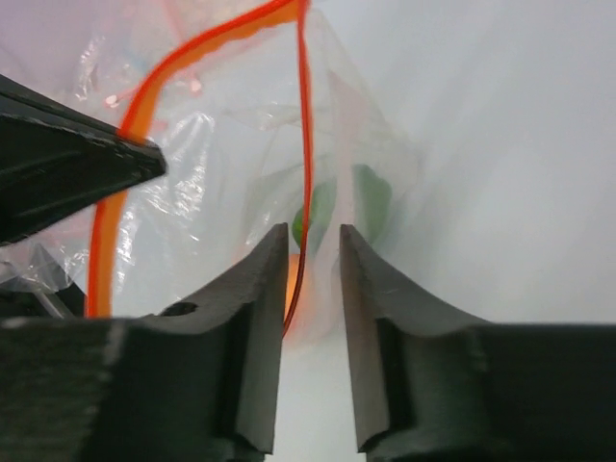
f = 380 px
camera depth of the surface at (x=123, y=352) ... 1.5 inches
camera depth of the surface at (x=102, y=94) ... 25.5 inches
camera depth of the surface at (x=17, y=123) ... 6.1 inches
